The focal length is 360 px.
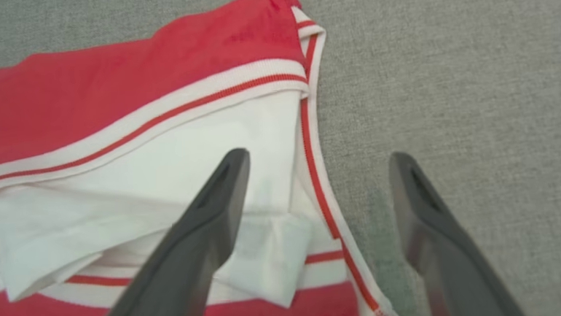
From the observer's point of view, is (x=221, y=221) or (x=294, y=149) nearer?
(x=221, y=221)

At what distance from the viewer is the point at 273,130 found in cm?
15.9

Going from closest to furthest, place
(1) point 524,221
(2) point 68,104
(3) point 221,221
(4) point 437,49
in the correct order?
(3) point 221,221, (1) point 524,221, (4) point 437,49, (2) point 68,104

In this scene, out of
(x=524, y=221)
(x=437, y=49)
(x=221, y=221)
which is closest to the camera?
(x=221, y=221)

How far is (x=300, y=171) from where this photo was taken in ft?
0.523

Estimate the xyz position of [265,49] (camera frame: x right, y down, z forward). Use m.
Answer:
(-0.007, -0.050, 0.165)

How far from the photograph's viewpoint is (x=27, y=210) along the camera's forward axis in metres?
0.156

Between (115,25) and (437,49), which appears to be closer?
(437,49)

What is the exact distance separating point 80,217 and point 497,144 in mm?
179

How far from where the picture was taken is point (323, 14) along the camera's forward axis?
18.1 cm

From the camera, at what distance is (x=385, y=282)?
0.492 ft

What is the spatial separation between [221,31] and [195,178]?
72mm

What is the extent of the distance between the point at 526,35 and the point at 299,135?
0.402 ft

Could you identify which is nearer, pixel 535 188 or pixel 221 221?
pixel 221 221

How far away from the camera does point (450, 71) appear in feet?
0.530

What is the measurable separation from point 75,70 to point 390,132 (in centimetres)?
16.2

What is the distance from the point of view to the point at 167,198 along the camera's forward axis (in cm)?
16.2

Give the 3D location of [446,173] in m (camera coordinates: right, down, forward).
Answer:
(0.074, 0.007, 0.153)

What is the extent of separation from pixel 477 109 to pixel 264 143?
10.0 centimetres

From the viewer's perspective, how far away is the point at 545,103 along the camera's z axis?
15.1 cm

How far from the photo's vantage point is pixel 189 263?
0.244ft

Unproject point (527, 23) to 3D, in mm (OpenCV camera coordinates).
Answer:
(122, -67, 160)

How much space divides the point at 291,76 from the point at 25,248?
12.5cm
